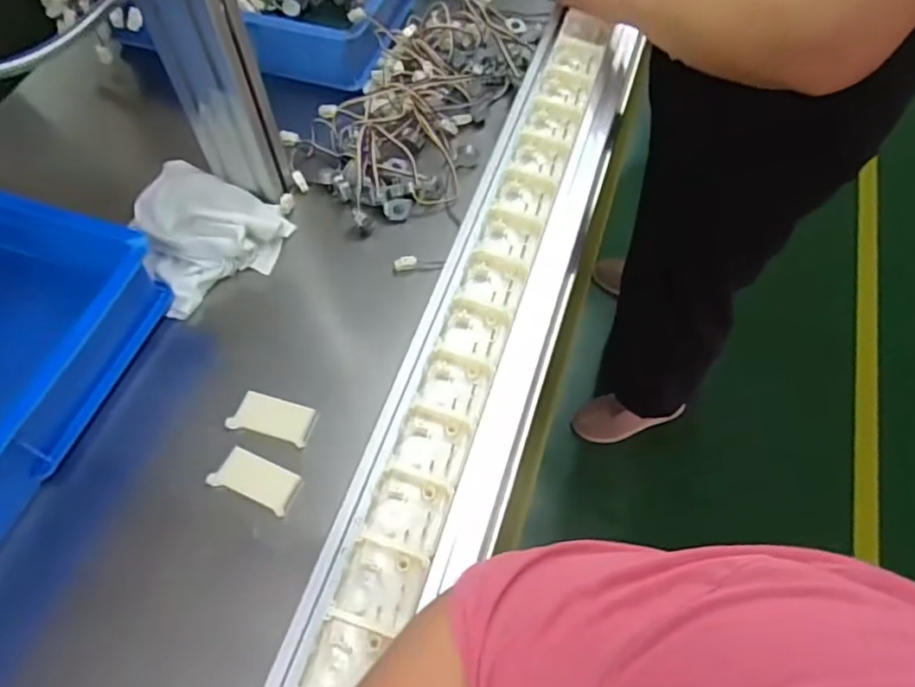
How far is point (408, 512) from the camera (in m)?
0.423
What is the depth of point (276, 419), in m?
0.602
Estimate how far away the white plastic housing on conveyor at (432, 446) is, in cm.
45.4
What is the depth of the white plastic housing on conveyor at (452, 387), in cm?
47.9
